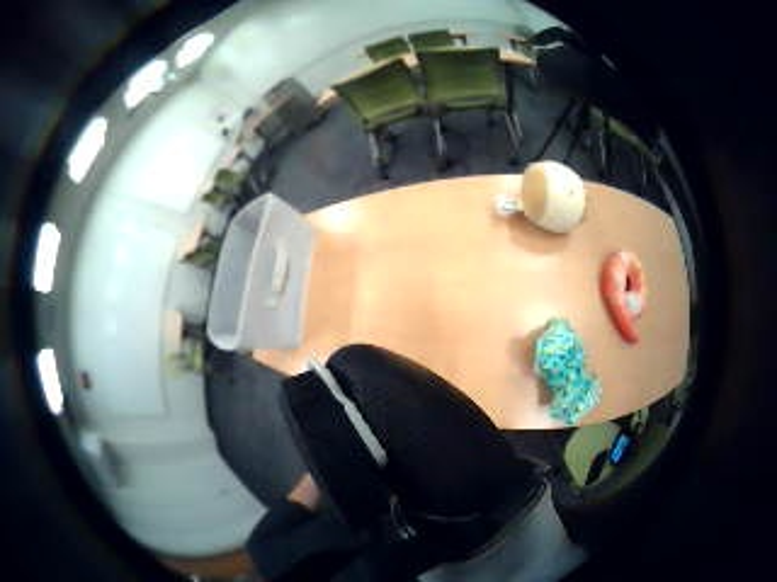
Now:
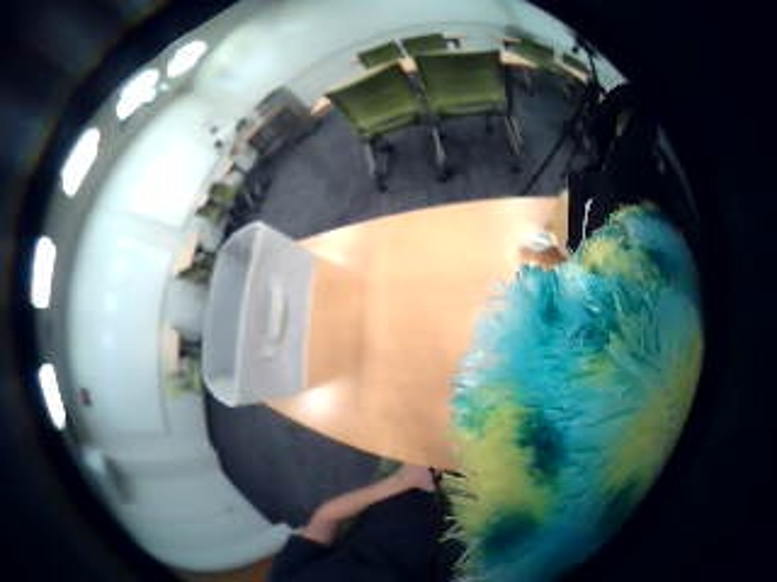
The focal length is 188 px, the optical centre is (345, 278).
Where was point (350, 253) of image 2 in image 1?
[350, 222]
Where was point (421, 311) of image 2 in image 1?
[404, 267]
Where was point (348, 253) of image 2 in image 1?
[348, 222]
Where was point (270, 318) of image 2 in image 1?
[275, 272]
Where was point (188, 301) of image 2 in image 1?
[192, 284]
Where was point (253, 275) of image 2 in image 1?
[262, 233]
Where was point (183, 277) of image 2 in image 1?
[187, 261]
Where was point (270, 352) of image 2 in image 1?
[272, 302]
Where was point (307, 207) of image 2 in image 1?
[311, 194]
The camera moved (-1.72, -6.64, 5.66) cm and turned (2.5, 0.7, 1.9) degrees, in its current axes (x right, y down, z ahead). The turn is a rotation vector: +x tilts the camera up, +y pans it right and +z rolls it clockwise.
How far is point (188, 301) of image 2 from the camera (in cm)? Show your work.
Same point in image 1: (192, 284)
Lens distortion: too large to triangulate
Estimated depth ≈ 219.4 cm
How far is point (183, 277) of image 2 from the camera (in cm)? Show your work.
Same point in image 1: (187, 261)
Lens distortion: too large to triangulate
Estimated depth ≈ 215.4 cm
